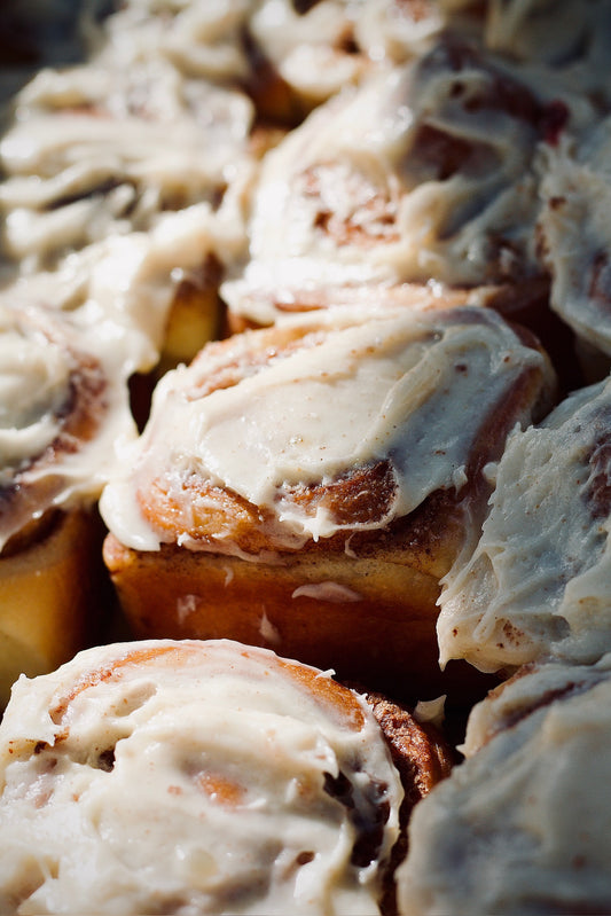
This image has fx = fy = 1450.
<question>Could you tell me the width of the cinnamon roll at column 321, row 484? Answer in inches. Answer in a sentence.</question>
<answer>To grasp the cinnamon roll at column 321, row 484, the gripper must open about 4 in.</answer>
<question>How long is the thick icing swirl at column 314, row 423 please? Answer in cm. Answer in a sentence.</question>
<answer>Along its longest axis, the thick icing swirl at column 314, row 423 measures 9 cm.</answer>
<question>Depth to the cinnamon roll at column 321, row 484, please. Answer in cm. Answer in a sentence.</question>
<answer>The range from the camera to the cinnamon roll at column 321, row 484 is 26 cm.</answer>
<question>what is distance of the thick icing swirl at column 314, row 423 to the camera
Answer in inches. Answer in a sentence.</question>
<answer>The distance between the lens and the thick icing swirl at column 314, row 423 is 11 in.</answer>
